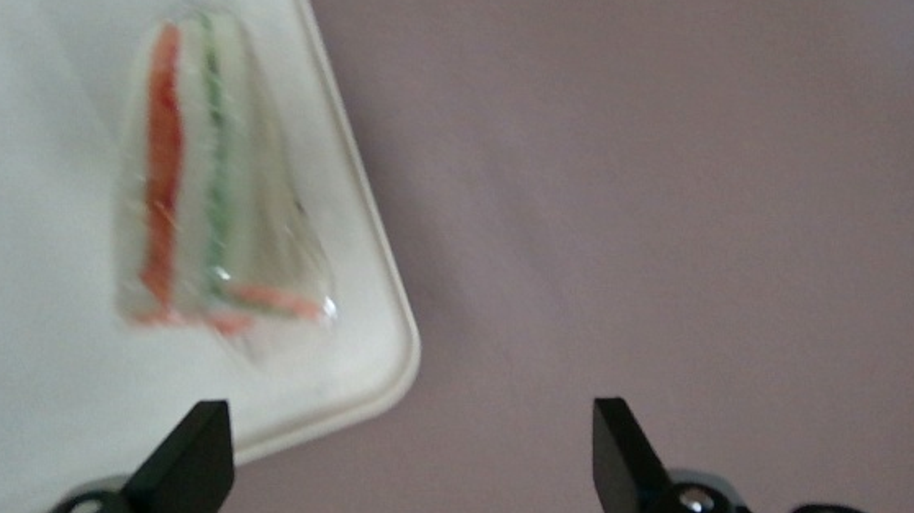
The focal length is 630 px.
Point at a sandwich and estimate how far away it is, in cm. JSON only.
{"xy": [213, 190], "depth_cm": 23.2}
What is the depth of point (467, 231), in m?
0.317
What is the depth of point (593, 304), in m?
0.331
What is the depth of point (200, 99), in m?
0.237
